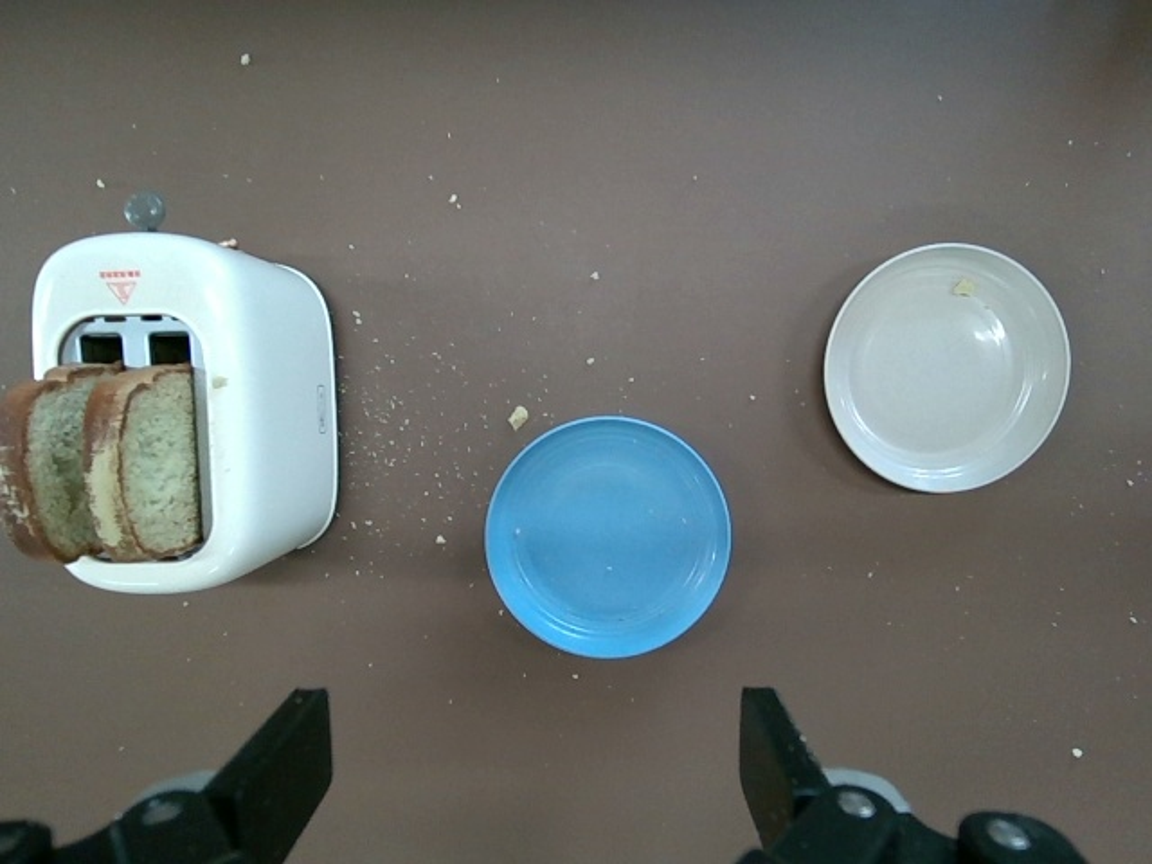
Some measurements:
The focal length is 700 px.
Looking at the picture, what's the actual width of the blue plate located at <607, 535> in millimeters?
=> roughly 200 mm
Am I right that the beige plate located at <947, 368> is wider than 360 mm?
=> no
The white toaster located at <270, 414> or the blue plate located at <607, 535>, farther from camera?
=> the blue plate
